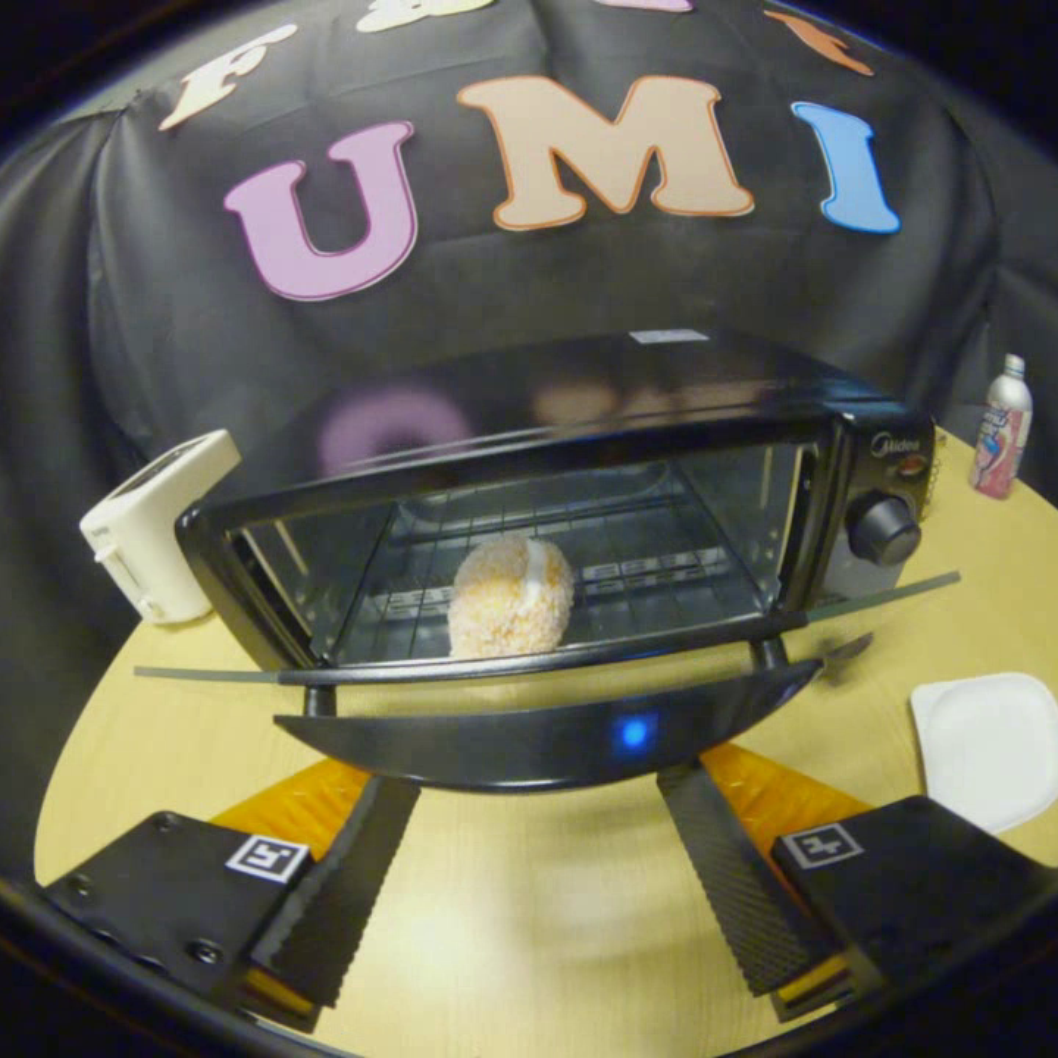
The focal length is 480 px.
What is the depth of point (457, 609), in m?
0.210
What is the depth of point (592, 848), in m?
0.193
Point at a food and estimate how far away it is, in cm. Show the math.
Location: (509, 597)
Opposite edges: (450, 598), (573, 591)
Span in pixels = sqrt((573 - 450)^2 + (598 - 591)^2) = 123 px
Real span ≈ 5.5 cm
Depth = focal length * real span / span in pixels = 480 * 5.5 / 123 = 21.5 cm
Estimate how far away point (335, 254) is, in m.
0.483
